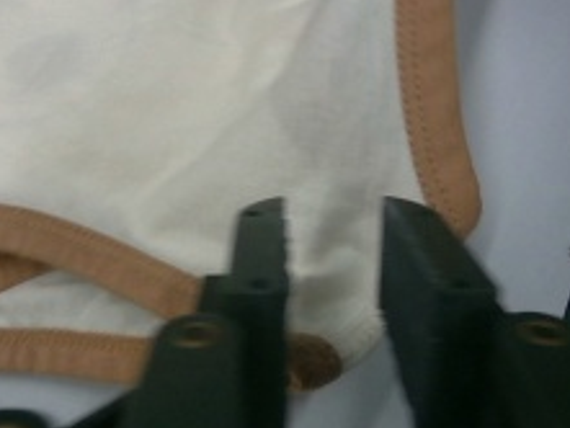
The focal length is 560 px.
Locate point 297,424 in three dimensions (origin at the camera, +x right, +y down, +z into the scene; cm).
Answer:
(0.3, 4.9, 13.0)

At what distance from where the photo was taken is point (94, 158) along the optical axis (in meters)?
0.156

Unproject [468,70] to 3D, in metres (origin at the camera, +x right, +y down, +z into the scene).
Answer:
(0.052, -0.041, 0.158)

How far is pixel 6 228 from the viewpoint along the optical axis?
14.3cm

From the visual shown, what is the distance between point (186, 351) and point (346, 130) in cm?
7.1

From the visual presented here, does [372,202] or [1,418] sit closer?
[1,418]

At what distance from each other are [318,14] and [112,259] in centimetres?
8.0

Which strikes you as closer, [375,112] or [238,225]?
[238,225]

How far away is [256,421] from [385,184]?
0.061m

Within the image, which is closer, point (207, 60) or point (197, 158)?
point (197, 158)

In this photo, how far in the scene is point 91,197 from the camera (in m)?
0.150

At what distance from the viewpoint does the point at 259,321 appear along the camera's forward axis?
7.5 cm

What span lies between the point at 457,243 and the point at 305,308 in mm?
39

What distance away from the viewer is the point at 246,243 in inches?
3.54

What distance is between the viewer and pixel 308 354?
0.345 feet

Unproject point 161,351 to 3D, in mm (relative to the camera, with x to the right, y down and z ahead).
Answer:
(-15, 16, 67)

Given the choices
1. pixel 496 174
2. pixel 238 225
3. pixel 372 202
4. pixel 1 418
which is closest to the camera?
pixel 1 418

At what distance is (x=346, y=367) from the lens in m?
0.120

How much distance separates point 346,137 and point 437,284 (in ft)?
0.187

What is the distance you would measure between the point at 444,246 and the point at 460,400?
0.88 inches

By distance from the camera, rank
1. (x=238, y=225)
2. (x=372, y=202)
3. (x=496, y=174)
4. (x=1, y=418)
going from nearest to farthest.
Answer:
(x=1, y=418) → (x=238, y=225) → (x=372, y=202) → (x=496, y=174)

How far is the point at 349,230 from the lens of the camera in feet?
0.392

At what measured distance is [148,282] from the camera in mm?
123
